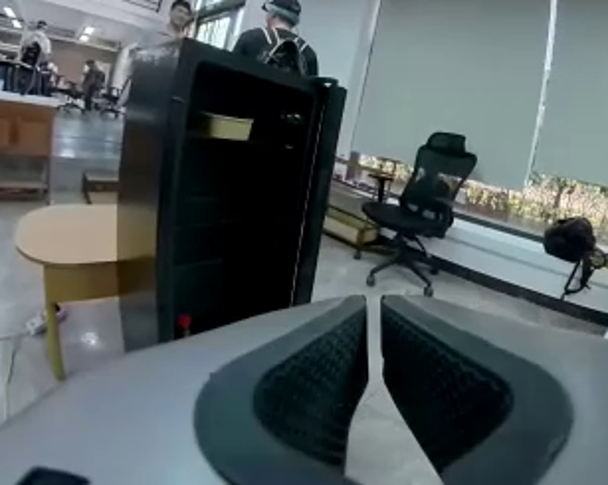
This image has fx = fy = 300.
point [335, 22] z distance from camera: 8.1 ft
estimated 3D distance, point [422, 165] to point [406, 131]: 1.4 ft
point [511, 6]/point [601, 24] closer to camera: point [601, 24]
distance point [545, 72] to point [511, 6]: 2.0 ft
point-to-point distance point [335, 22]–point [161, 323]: 10.0 ft
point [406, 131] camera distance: 7.3 ft
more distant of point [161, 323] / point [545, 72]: point [545, 72]
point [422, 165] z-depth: 6.7 ft
